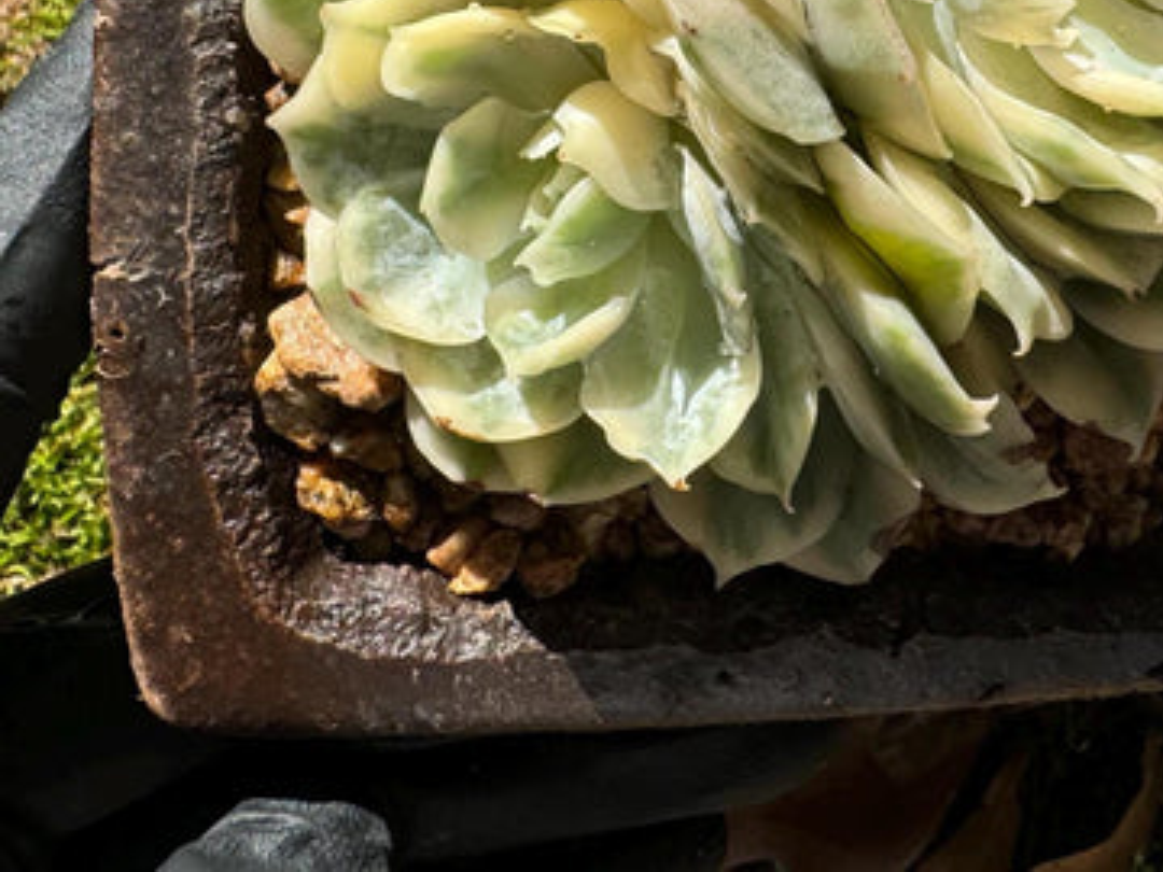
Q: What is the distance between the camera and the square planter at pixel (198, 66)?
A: 29.5 centimeters
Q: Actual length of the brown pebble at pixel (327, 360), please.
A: 1.3 centimeters
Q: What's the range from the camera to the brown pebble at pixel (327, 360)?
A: 29.8 centimeters
